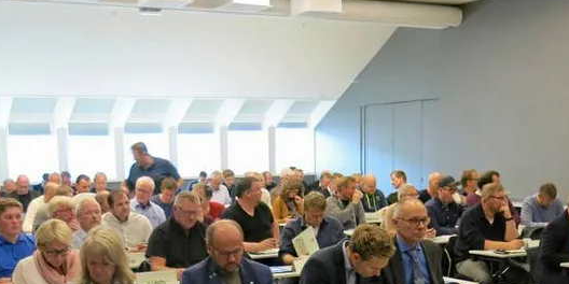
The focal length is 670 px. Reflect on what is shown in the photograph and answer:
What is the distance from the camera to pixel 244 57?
1333 centimetres

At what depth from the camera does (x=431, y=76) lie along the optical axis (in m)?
12.5

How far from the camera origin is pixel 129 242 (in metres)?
6.11

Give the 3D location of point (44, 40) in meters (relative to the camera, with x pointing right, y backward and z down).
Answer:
(-4.06, -11.61, -1.72)

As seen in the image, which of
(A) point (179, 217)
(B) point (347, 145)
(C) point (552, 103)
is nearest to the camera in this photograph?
(A) point (179, 217)

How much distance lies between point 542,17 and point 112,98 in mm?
8022

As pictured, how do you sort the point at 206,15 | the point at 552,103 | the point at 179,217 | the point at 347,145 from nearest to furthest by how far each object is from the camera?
the point at 179,217 < the point at 552,103 < the point at 206,15 < the point at 347,145

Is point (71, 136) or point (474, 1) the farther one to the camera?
point (71, 136)

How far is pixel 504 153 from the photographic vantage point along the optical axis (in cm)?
1101

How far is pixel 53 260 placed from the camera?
371 centimetres

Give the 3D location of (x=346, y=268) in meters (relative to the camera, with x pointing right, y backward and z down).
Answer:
(0.33, -3.55, 0.67)

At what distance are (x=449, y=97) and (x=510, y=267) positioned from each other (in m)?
6.32

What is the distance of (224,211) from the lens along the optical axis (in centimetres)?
649

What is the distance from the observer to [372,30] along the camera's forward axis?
13.7 metres

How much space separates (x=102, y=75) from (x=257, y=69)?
9.94 ft

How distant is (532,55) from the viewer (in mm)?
10536

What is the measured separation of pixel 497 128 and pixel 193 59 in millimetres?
5718

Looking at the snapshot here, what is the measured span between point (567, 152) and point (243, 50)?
6.25 metres

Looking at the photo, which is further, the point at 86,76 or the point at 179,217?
the point at 86,76

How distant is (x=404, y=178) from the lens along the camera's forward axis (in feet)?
34.0

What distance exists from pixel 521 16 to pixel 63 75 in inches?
312

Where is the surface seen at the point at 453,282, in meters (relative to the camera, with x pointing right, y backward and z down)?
(1.07, -4.22, 0.89)

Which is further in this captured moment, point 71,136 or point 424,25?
point 71,136
